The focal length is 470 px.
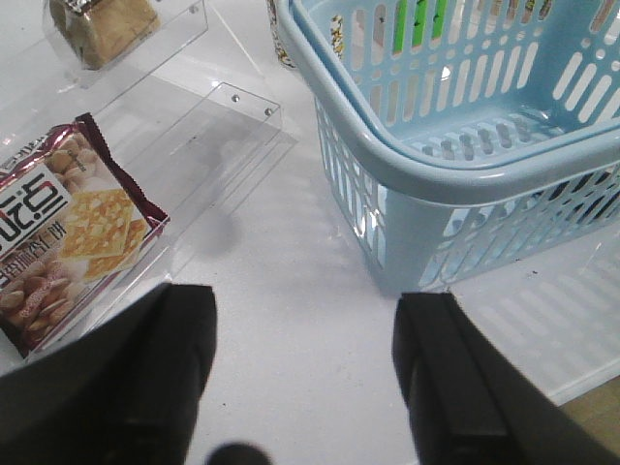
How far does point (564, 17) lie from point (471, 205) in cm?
31.6

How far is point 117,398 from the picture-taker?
78mm

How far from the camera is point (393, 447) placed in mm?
326

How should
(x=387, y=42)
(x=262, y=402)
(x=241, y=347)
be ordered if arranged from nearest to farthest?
(x=262, y=402) < (x=241, y=347) < (x=387, y=42)

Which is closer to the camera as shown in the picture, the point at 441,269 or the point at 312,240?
the point at 441,269

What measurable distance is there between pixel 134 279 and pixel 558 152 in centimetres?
33.4

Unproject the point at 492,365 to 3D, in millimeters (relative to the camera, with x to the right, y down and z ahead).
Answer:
(33, 28, 86)

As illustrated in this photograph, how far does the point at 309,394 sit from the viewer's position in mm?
348

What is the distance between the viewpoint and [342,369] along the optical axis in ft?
1.179

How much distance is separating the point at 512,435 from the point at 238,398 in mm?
308

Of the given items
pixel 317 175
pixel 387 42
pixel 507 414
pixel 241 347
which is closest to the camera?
pixel 507 414

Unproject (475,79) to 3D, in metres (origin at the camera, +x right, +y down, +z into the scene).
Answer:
(0.164, -0.131, 0.477)

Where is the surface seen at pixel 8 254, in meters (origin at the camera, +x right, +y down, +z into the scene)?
(-0.201, 0.029, 0.319)

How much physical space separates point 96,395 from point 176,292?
0.039 m

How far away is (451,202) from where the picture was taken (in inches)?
9.31

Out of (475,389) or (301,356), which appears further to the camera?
(301,356)

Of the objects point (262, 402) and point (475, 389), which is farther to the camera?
point (262, 402)

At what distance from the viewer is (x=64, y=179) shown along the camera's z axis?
0.340m

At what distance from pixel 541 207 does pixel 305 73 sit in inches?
7.21

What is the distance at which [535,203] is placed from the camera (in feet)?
1.054

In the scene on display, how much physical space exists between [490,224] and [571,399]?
0.146m

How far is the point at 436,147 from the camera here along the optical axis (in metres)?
0.488

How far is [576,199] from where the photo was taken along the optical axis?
1.110ft
